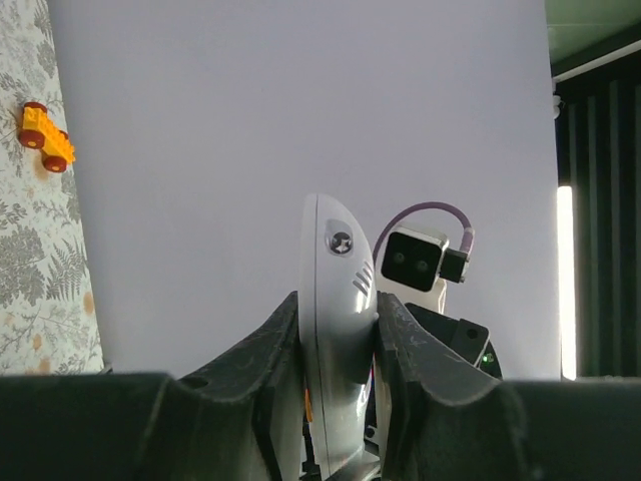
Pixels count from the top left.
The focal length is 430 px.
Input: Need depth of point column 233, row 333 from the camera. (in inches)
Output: 33.3 inches.
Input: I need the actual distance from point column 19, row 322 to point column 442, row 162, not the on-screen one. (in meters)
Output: 0.740 meters.
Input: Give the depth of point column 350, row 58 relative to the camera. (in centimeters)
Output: 83.3 centimeters.
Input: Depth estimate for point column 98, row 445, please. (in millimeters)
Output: 32 millimeters.
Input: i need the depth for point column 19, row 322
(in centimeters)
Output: 55.8 centimeters.
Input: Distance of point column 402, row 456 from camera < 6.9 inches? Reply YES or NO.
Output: YES.
